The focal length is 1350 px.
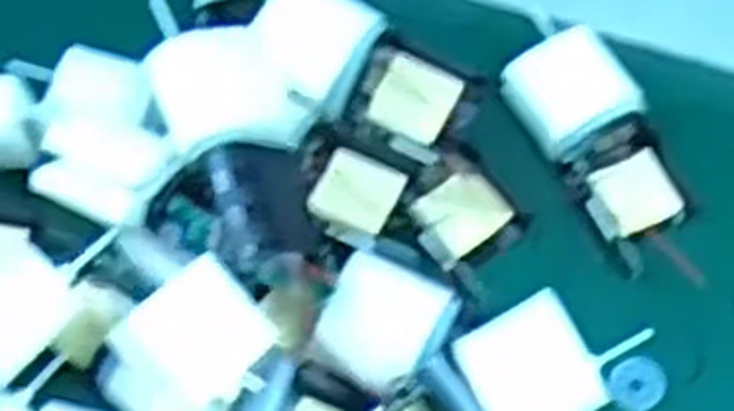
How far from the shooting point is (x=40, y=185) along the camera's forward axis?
40.9cm

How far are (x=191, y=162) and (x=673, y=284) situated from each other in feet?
0.54

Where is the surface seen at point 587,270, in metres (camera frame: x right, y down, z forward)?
(0.073, 0.022, 0.445)

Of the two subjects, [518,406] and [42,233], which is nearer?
[518,406]

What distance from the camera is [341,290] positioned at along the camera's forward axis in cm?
41.0

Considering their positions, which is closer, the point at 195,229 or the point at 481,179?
the point at 195,229

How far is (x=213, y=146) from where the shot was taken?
0.40 meters

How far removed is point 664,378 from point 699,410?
1.5 centimetres

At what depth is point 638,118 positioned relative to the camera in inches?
18.08

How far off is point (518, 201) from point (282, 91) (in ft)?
0.29

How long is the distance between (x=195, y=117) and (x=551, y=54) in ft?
0.43

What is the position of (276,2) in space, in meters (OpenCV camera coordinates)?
(-0.030, -0.066, 0.441)

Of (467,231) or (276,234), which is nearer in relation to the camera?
(276,234)

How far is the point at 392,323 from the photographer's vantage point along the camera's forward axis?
0.41 metres

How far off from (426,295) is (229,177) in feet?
0.23

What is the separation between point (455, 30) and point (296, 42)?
72 mm

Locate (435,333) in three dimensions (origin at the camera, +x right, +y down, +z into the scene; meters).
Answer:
(0.021, 0.038, 0.406)

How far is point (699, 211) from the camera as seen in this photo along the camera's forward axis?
45.6cm

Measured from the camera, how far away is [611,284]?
443 mm

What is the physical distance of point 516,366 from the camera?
392 mm

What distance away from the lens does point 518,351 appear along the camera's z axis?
1.290 feet
